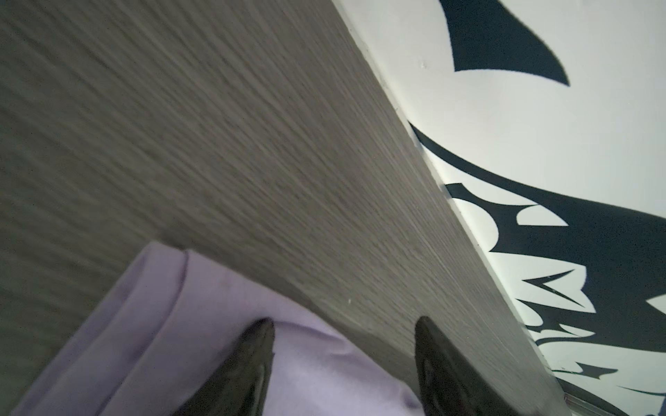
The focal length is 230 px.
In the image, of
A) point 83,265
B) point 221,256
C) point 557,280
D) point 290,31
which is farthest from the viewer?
point 557,280

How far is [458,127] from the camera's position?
197mm

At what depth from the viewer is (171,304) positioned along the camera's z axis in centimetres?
7.7

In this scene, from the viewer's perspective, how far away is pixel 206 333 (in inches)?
3.27

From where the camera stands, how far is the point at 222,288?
0.284 feet

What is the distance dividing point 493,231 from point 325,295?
24.1cm

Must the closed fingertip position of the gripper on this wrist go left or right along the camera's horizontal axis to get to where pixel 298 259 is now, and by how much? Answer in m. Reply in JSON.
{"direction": "left", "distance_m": 0.019}

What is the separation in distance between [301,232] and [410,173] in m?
0.095

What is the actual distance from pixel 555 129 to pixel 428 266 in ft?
0.418

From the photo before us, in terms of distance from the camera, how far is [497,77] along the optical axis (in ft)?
0.515

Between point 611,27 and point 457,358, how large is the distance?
16.9 cm

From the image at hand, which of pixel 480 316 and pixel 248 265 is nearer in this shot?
pixel 248 265

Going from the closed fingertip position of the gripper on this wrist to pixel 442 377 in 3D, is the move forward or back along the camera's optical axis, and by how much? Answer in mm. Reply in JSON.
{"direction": "back", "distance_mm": 23}

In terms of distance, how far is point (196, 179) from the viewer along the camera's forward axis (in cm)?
8.4

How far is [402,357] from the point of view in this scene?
0.518 feet

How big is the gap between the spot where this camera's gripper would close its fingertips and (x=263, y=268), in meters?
0.040

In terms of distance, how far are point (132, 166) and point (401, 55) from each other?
0.175m

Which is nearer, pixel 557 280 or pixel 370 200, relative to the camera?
pixel 370 200

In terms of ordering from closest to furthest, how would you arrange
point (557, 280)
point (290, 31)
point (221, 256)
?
point (221, 256)
point (290, 31)
point (557, 280)

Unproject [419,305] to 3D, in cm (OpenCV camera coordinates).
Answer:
(5.8, 7.3, 17.0)

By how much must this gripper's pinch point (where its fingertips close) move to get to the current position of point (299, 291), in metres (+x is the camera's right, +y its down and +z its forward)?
(-0.019, -0.011, 0.015)

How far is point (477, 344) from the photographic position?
23.3 cm

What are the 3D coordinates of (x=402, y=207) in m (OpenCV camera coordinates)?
(0.043, 0.005, 0.160)

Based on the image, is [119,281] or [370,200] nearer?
[119,281]

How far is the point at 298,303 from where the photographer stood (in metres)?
0.108

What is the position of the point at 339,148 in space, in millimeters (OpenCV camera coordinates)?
(0, -26, 126)

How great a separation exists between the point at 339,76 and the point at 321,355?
0.134m
